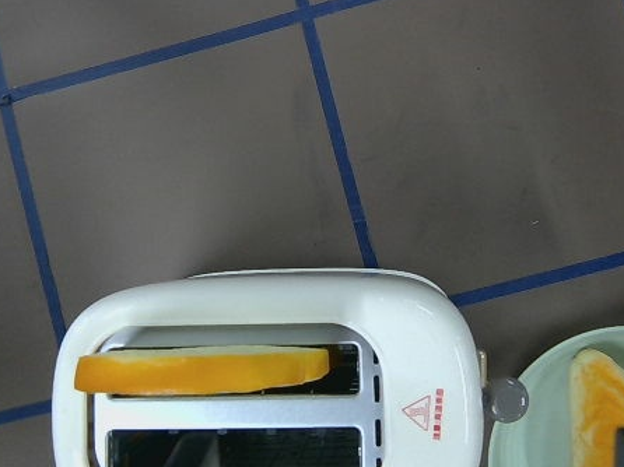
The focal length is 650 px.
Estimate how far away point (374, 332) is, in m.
0.327
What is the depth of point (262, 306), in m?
0.333
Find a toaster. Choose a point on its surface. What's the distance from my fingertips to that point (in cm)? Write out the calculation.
Where the fingertips would meet: at (411, 444), depth ≈ 16.0 cm
Toaster: at (365, 450), depth ≈ 32.8 cm
Ahead = object depth − fingertip depth = 32.8 − 16.0 = 16.8 cm
Right of the fingertips ≈ -1.1 cm
Down from the fingertips ≈ 6.4 cm
Straight-line distance = √(ahead² + right² + down²) = √(16.8² + (-1.1)² + 6.4²) = 18.0 cm
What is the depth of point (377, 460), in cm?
33.0
